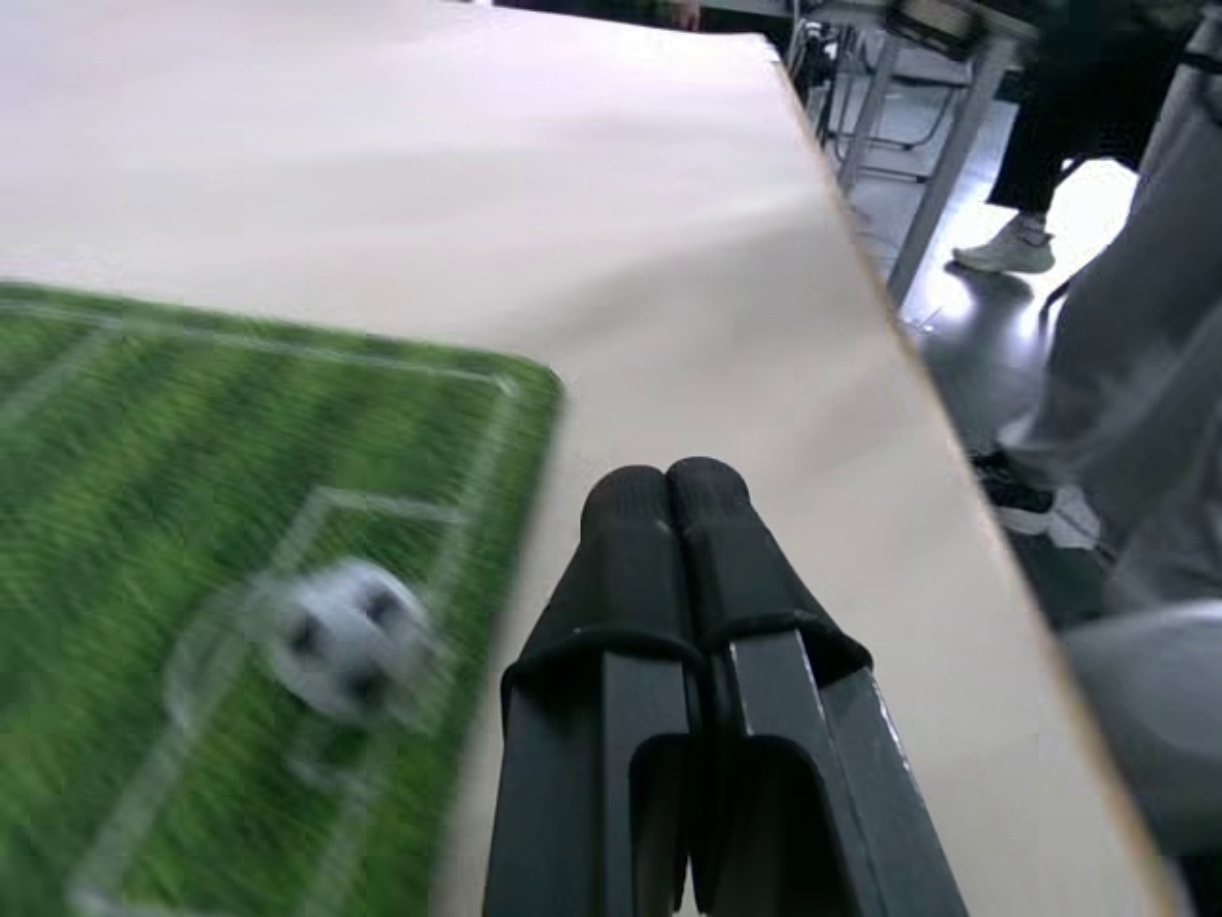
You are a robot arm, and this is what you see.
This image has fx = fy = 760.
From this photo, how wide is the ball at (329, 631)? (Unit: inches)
1.0

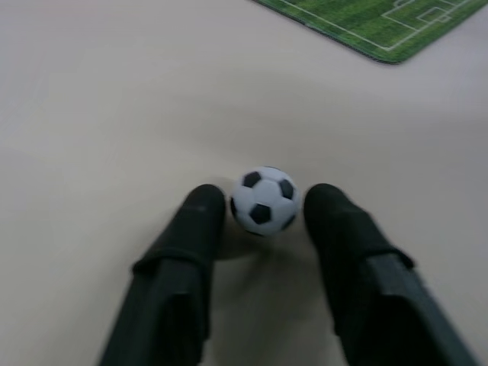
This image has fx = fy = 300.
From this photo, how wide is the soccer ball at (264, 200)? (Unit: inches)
0.9

